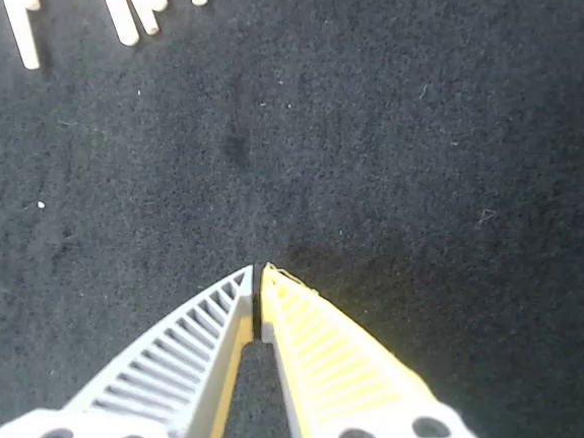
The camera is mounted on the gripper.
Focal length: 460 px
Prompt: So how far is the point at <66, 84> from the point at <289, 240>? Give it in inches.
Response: 4

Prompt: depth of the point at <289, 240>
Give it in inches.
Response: 6

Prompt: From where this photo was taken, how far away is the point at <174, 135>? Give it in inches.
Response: 6

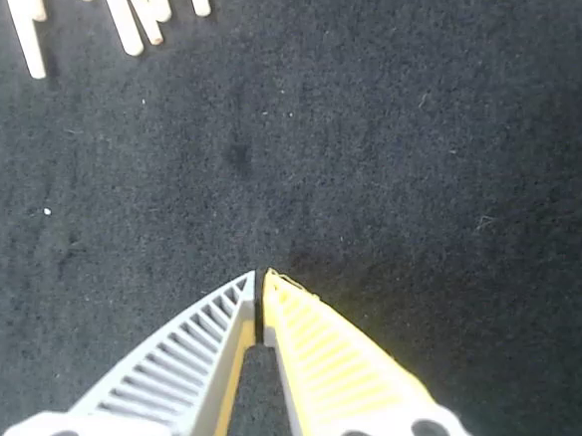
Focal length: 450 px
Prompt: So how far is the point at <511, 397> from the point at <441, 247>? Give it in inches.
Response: 2

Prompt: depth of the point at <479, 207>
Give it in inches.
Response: 6

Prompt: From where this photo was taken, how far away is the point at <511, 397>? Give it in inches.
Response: 6

